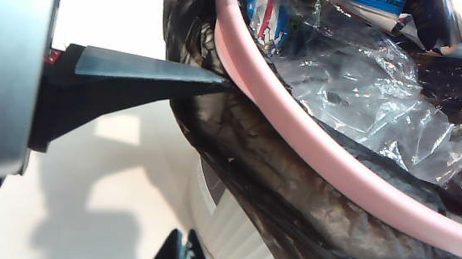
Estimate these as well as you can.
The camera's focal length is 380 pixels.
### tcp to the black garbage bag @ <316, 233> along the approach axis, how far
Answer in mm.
Approx. 37 millimeters

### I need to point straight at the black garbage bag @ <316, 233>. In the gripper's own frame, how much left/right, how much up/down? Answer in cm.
Right by 4.8 centimeters, then down by 5.0 centimeters

